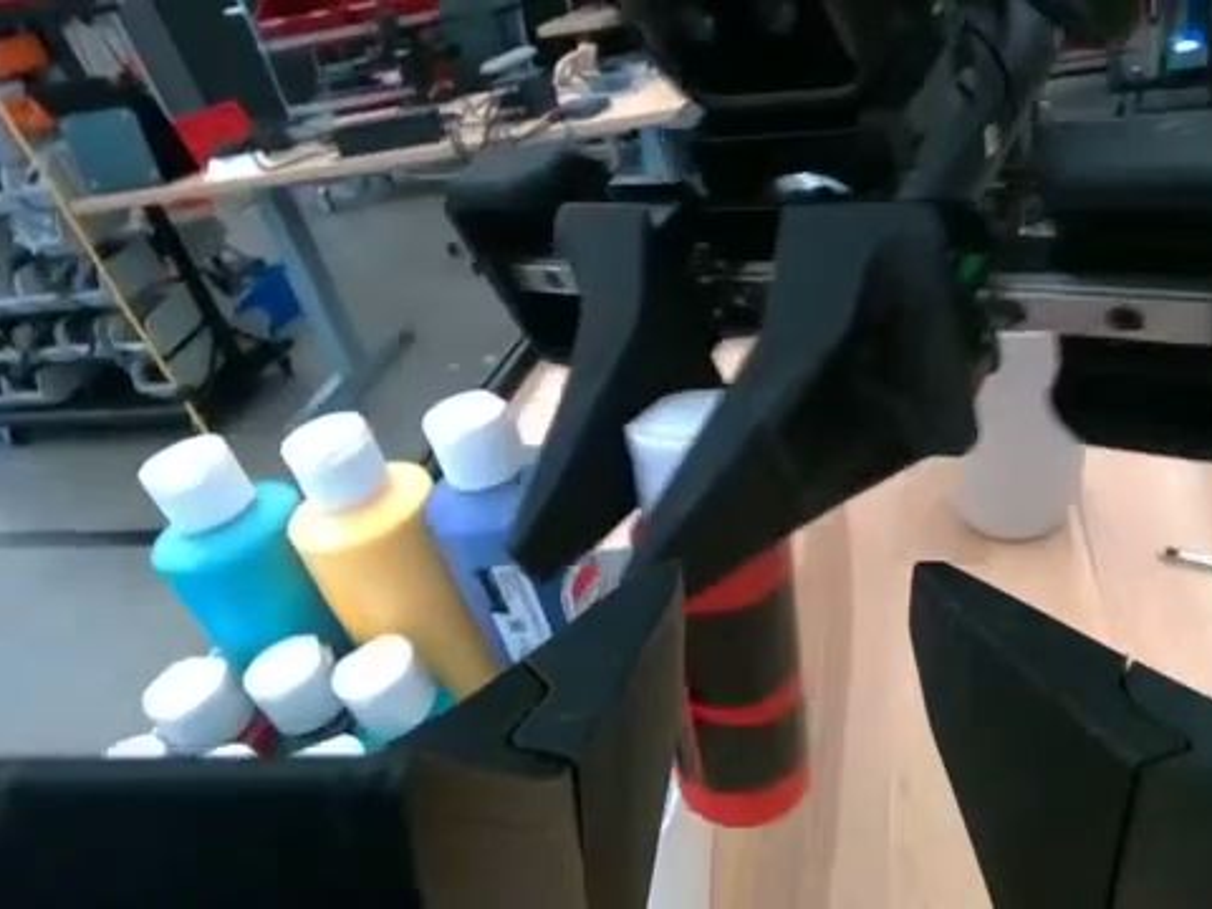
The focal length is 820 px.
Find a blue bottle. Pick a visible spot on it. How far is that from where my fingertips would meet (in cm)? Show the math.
Where the fingertips would meet: at (804, 604), depth ≈ 11.0 cm
Blue bottle: at (225, 559), depth ≈ 27.0 cm
Forward = object depth − fingertip depth = 27.0 − 11.0 = 16.0 cm
Right of the fingertips ≈ -17.8 cm
Down from the fingertips ≈ 1.3 cm
Straight-line distance = √(forward² + right² + down²) = √(16.0² + (-17.8)² + 1.3²) = 24.0 cm
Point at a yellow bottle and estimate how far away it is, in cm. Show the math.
Location: (359, 531)
Edges: (319, 582), (433, 542)
Size in the image = √((433 − 319)² + (582 − 542)²) = 121 px
Actual size ≈ 3.9 cm
Depth = focal length × actual size ÷ size in the image = 820 × 3.9 ÷ 121 = 26.4 cm
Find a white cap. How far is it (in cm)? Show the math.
Location: (198, 483)
Edges: (171, 446), (223, 523)
Size in the image = √((223 − 171)² + (523 − 446)²) = 93 px
Actual size ≈ 3.2 cm
Depth = focal length × actual size ÷ size in the image = 820 × 3.2 ÷ 93 = 28.2 cm
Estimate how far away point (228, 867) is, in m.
0.036
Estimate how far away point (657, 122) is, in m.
1.817
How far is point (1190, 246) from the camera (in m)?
0.129
